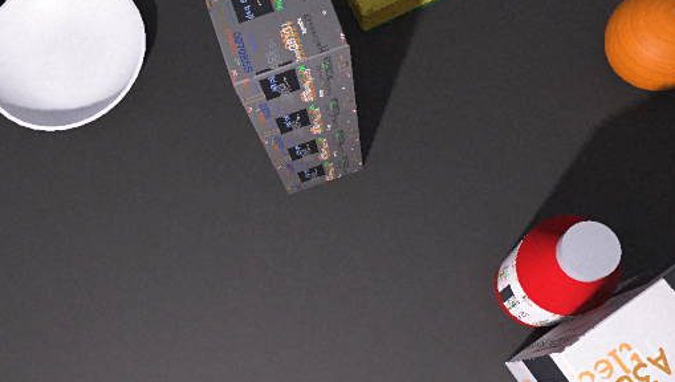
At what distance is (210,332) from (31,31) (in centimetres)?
28.8

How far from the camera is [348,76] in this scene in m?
0.40

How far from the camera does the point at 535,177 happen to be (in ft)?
1.84

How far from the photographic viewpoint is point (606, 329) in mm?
367

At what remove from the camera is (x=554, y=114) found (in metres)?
0.57

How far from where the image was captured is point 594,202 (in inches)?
21.84

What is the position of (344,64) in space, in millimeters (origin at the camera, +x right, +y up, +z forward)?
(3, 64, 381)

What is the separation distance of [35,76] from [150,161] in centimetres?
12.3

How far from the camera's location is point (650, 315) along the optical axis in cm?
36.7

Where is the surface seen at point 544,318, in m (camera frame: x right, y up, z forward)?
(0.129, -0.080, 0.478)

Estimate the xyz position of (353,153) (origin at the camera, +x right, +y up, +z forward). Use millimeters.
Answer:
(11, 26, 526)

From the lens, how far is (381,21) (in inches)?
23.20

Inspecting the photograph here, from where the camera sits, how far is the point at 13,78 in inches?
23.54

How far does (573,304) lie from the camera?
0.43 m
